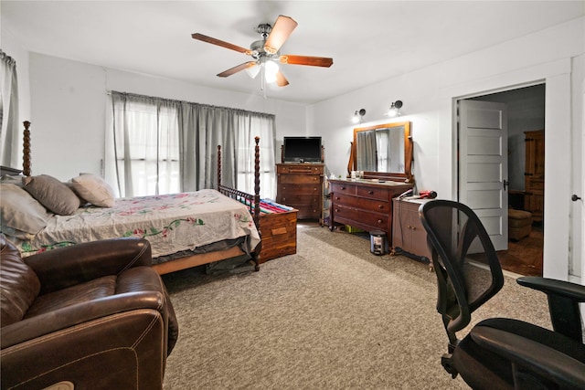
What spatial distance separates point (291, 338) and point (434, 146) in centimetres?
306

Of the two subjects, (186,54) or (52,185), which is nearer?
(52,185)

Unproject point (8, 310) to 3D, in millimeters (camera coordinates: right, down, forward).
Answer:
(-1196, 489, 1066)

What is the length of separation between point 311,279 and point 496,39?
125 inches

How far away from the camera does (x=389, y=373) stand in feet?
4.67

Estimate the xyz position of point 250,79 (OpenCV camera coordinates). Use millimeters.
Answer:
(-671, -1857, 4082)

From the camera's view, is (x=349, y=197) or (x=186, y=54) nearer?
(x=186, y=54)

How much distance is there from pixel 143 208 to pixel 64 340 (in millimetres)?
1850

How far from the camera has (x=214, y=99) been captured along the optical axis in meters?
4.51

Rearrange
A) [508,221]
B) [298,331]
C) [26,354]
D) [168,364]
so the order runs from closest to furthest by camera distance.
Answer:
[26,354] → [168,364] → [298,331] → [508,221]

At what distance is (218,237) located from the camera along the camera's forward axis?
2.45 meters

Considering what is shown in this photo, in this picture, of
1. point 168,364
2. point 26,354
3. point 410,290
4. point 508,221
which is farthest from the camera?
point 508,221

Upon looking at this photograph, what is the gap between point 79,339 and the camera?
0.85 meters

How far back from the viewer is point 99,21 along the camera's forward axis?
241 cm

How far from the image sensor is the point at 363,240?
3.92 metres

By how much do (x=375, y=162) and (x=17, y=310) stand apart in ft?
13.7

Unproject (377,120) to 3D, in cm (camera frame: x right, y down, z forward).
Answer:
(140, -124, 420)

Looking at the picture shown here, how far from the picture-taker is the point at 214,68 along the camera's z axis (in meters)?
3.59

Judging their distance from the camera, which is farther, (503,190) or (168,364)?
(503,190)

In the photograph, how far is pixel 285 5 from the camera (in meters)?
2.14

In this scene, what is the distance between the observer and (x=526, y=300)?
2143 millimetres

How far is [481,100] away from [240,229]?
3766 mm

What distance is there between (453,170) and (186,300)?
11.1ft
